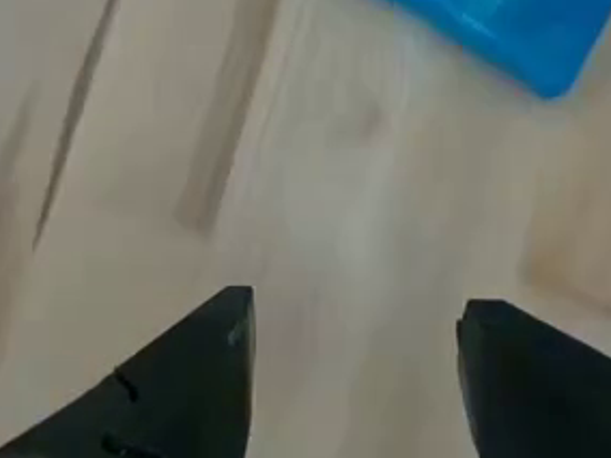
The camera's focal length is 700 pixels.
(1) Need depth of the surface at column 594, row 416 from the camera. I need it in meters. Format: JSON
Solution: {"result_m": 0.068}
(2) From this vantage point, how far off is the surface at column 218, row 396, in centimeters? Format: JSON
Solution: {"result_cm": 7.7}
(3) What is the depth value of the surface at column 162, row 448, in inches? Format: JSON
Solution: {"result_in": 2.4}
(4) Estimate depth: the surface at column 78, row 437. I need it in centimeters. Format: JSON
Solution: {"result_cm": 6.2}
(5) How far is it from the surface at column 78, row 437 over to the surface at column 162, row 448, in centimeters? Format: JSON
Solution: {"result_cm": 0.8}
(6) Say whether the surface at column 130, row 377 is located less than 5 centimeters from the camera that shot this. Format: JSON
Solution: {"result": false}
